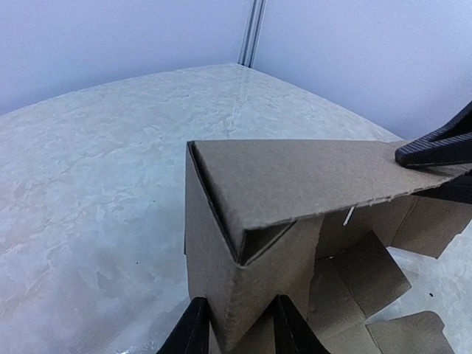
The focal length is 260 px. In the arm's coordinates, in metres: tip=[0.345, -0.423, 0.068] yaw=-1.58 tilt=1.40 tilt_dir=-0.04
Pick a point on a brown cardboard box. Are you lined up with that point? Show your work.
Brown cardboard box: at (266, 200)
Where the gripper would land if it went straight down: (239, 306)
Offset right in the image ≈ -0.003 m
Offset up in the image ≈ -0.001 m
Image right, in the arm's axes = (cos(yaw), sin(yaw)) = (cos(-1.58), sin(-1.58)) = (-0.009, -1.000)
Image up, in the arm's axes = (-sin(yaw), cos(yaw)) = (1.000, -0.009)
Move = offset right · image right + offset up · image up = -0.003 · (-0.009, -1.000) + (-0.001) · (1.000, -0.009) = (-0.001, 0.003) m
Goal = tip + move = (0.345, -0.423) + (-0.001, 0.003) = (0.344, -0.420) m
Distance to move = √((-0.001)² + 0.003²) = 0.003 m
Lined up (within 0.02 m)? 0.003 < 0.02, so yes
